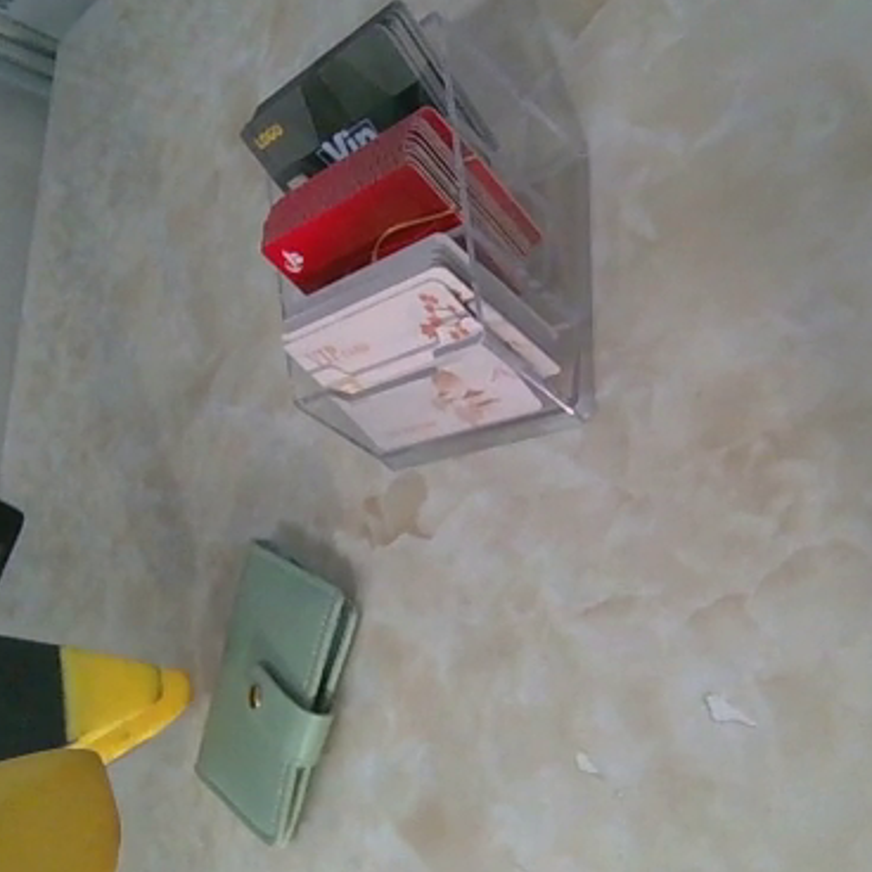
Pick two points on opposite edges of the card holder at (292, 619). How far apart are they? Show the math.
Actual span ≈ 10.6 cm
Edges: (242, 817), (306, 572)
Apparent span = sqrt((306 - 242)^2 + (817 - 572)^2) = 253 px
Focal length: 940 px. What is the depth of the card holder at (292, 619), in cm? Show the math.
Depth = focal length * actual span / apparent span = 940 * 10.6 / 253 = 39.4 cm
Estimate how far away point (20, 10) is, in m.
0.773
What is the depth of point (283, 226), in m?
0.315
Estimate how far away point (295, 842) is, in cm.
37.1
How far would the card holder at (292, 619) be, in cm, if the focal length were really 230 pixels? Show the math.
Depth = focal length * actual span / apparent span = 230 * 10.6 / 253 = 9.6 cm
